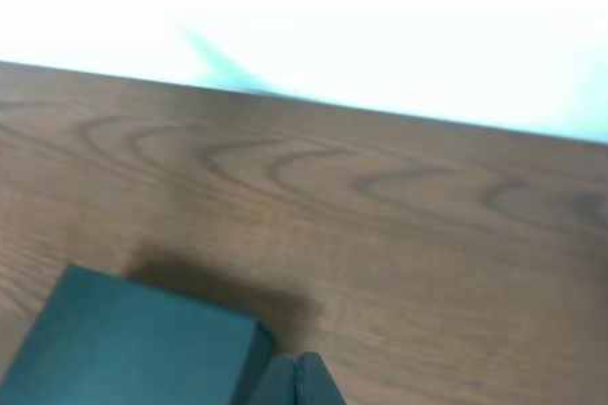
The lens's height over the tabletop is 43.2 cm.
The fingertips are 33.3 cm off the tabletop.
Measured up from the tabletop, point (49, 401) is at 8.8 cm.
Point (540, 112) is 1.5 cm above the tabletop.
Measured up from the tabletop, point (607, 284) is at 0.0 cm.
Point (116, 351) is 8.7 cm above the tabletop.
